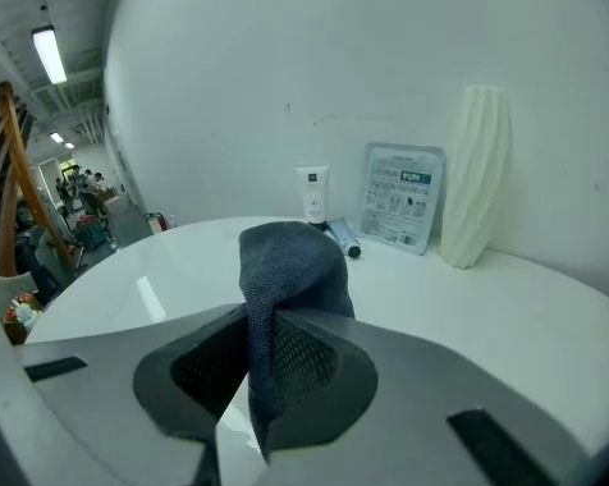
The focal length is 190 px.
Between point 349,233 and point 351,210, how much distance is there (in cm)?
6.9

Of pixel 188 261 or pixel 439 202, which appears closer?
pixel 439 202

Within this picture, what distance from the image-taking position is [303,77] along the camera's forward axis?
0.861 ft

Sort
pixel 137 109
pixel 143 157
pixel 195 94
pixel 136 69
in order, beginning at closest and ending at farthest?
1. pixel 195 94
2. pixel 136 69
3. pixel 137 109
4. pixel 143 157

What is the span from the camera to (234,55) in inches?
11.33

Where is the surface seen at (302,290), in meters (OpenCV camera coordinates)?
(-0.001, 0.026, 0.106)

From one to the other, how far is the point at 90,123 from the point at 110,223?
2176mm

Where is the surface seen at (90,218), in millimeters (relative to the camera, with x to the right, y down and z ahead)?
(-2868, -211, 1613)

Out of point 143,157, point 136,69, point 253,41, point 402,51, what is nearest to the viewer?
point 402,51

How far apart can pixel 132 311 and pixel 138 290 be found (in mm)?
45

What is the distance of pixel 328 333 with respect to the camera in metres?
0.08

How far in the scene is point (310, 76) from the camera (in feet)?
0.84

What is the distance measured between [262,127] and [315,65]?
17.6 centimetres

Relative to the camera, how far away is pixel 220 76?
0.34m

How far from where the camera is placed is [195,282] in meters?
0.26

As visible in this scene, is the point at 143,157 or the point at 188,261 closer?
the point at 188,261

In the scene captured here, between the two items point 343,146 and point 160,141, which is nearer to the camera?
point 343,146

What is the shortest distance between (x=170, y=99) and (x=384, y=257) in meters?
0.88

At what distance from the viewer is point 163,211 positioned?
1340 millimetres

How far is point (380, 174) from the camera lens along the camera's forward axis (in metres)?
0.29

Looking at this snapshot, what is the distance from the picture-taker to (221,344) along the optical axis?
7.6 cm

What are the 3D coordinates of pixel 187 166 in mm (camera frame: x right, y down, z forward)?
(-491, -317, 672)

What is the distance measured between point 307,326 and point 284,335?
0.052 feet
